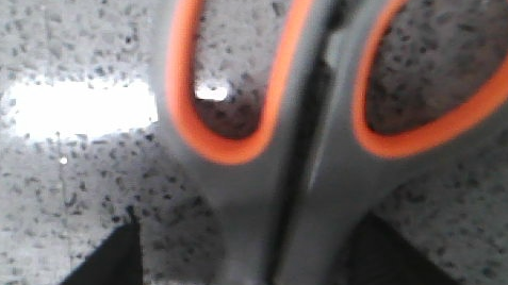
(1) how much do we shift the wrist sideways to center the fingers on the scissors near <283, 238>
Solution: 0.7 centimeters right
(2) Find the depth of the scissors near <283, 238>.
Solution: roughly 12.1 centimeters
